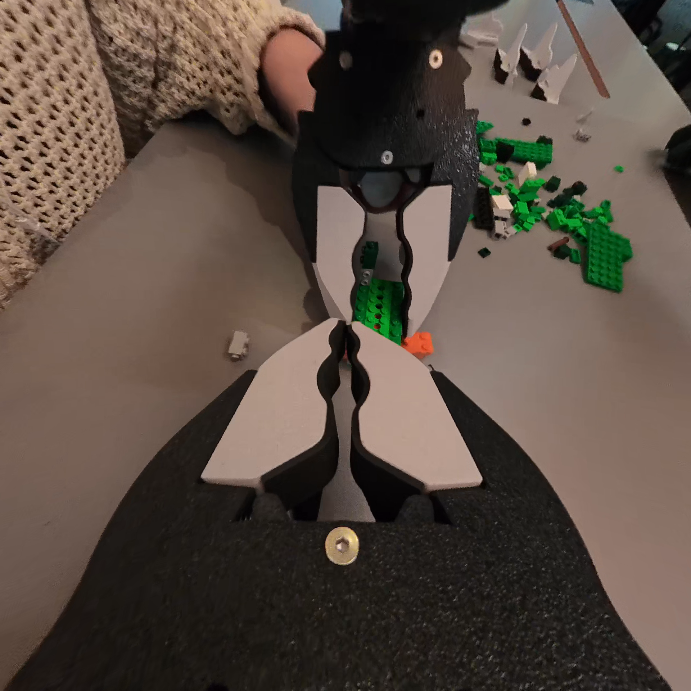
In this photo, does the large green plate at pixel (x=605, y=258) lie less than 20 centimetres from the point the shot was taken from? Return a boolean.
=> False
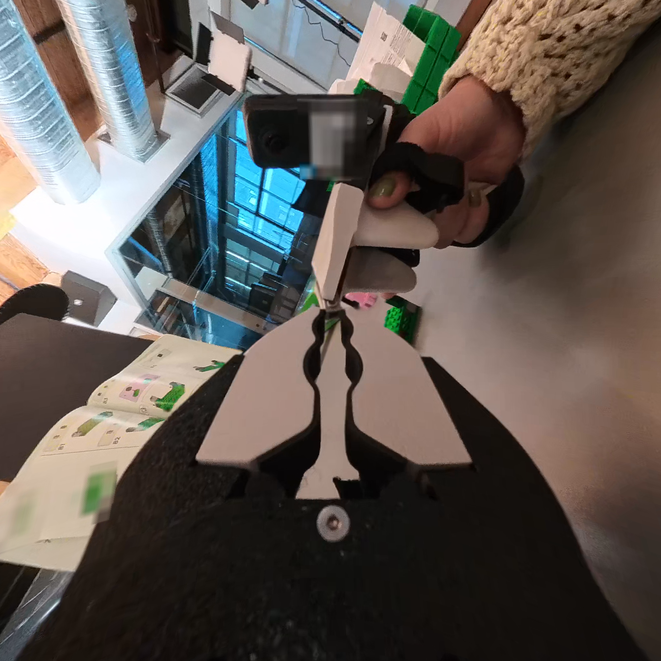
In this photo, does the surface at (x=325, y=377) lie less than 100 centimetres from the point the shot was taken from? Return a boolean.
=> True
